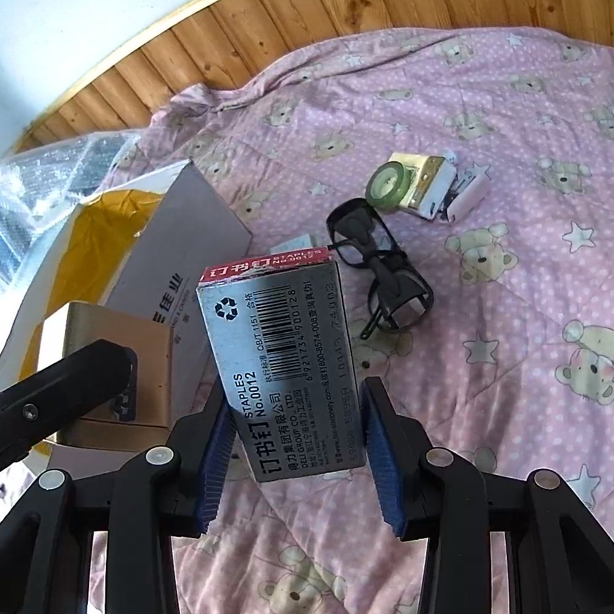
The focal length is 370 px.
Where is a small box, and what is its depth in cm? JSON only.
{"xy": [275, 321], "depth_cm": 9.7}
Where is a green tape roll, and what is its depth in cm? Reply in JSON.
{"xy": [389, 185], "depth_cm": 31.9}
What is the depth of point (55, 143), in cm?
76.6
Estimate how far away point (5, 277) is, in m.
0.89
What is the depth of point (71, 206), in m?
0.81
